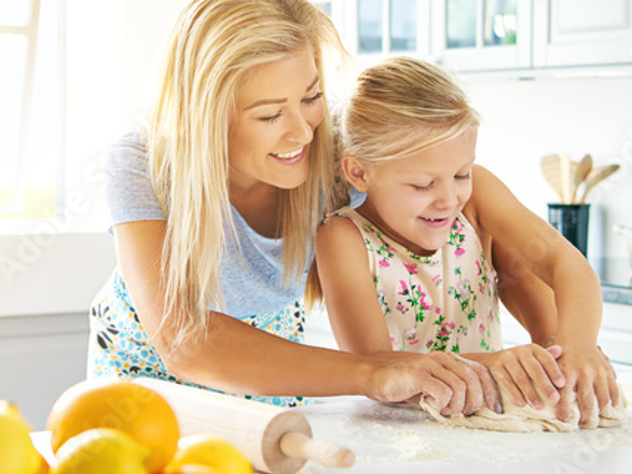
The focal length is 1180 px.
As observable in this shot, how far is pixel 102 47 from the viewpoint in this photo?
3.99m

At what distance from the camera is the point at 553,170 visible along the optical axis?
3184 mm

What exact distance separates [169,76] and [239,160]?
140 mm

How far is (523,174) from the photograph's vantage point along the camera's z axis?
3.47 meters

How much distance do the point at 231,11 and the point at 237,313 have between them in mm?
426

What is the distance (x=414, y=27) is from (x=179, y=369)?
203cm

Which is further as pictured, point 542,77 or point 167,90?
point 542,77

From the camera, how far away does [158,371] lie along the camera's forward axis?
5.26ft

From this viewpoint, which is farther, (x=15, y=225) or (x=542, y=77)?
(x=15, y=225)

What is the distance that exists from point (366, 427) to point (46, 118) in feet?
10.7

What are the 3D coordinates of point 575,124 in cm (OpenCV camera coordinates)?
(71, -31, 331)

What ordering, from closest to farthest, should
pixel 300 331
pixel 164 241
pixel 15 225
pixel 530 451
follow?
pixel 530 451 → pixel 164 241 → pixel 300 331 → pixel 15 225

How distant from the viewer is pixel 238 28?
1.42m

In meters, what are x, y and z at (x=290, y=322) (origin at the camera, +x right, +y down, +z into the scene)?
(-0.04, 0.12, 1.70)

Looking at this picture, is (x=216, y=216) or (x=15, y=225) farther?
(x=15, y=225)

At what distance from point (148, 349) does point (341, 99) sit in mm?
444

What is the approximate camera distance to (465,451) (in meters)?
1.22

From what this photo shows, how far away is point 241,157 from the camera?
1.47 m

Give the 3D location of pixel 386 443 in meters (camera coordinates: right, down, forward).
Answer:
(0.07, 0.21, 1.24)

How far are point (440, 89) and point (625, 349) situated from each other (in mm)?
1285

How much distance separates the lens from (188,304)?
142 centimetres

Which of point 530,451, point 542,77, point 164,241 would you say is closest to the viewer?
point 530,451

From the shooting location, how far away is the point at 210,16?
4.73 ft
